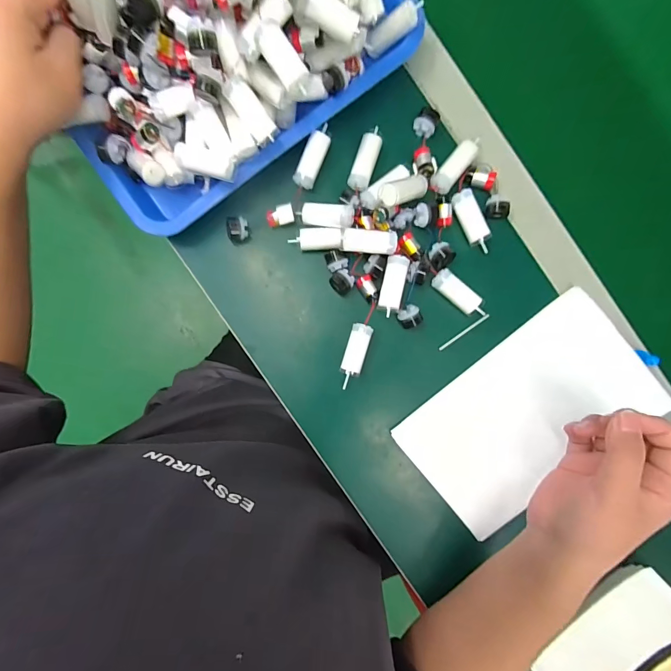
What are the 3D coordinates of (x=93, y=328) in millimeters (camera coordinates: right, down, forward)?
(-709, -19, 1021)

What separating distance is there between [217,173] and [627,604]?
1.814 ft

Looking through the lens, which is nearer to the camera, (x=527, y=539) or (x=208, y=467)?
(x=208, y=467)

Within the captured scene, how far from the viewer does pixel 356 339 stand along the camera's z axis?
0.371m

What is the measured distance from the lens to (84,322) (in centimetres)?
100.6

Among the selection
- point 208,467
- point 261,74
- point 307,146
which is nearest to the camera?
point 208,467

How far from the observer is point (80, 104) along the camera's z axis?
12.52 inches

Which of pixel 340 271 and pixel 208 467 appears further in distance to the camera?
pixel 340 271

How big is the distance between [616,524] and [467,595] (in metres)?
0.146

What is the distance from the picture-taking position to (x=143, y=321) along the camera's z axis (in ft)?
3.567

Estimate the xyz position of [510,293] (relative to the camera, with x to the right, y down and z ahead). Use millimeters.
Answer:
(173, -39, 388)

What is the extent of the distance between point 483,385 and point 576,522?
16.0 cm

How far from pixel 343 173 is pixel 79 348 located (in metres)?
0.985

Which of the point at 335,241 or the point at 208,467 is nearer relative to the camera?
the point at 208,467

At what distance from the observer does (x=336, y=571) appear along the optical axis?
28.8 cm

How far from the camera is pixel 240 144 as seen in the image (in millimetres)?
332

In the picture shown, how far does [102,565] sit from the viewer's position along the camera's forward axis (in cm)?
15.4

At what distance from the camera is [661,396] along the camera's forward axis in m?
0.380

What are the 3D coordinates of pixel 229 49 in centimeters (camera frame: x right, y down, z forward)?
(-8.9, -23.3, 31.6)

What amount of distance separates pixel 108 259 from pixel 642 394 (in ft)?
3.849

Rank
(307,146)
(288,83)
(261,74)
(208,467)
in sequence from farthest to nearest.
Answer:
1. (307,146)
2. (261,74)
3. (288,83)
4. (208,467)

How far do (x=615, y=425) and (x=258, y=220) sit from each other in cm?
35.7

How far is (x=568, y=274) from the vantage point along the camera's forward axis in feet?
1.306
